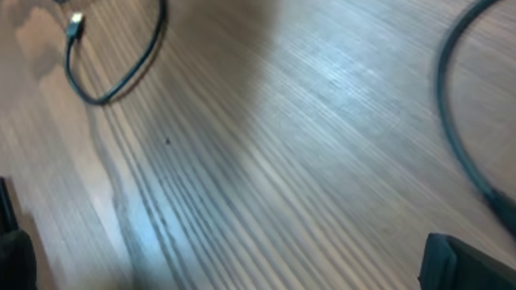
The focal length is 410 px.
Q1. Going 50cm along the direction the fingers point: short of the small plug at column 75, row 30 still? Reply YES or NO.
A1. NO.

Q2. State the lateral offset of the small plug at column 75, row 30 with respect to the gripper tips. Answer in centimeters. Answer in a sentence.
A2. Relative to the jaws, the side-to-side position of the small plug at column 75, row 30 is 17.4cm to the left.

